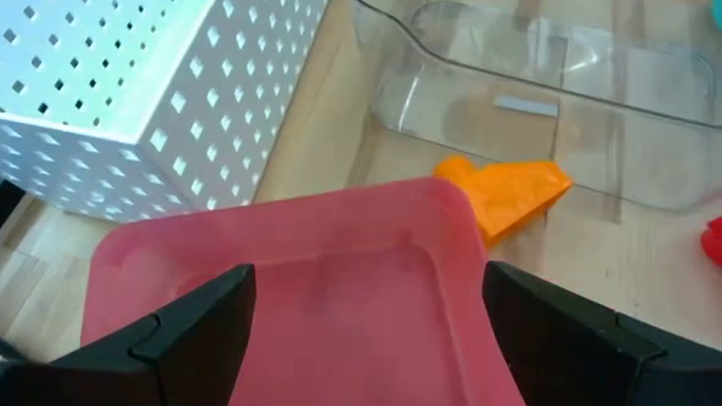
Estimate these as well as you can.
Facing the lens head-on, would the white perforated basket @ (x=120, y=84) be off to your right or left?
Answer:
right
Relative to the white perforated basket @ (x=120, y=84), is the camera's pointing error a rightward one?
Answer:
yes
